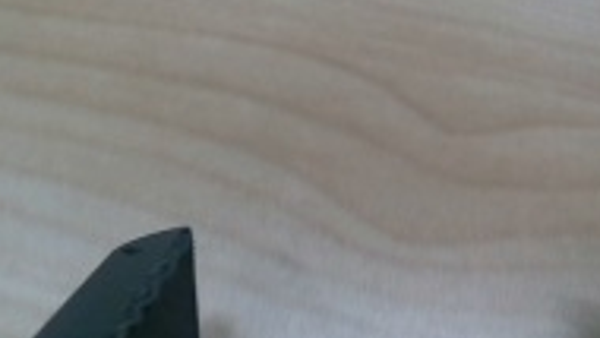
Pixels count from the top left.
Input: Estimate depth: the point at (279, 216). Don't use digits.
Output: twelve centimetres
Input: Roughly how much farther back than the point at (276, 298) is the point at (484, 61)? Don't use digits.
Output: three centimetres
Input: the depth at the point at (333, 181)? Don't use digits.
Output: twelve centimetres
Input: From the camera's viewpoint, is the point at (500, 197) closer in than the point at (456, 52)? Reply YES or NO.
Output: YES
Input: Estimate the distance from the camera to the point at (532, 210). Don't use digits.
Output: twelve centimetres
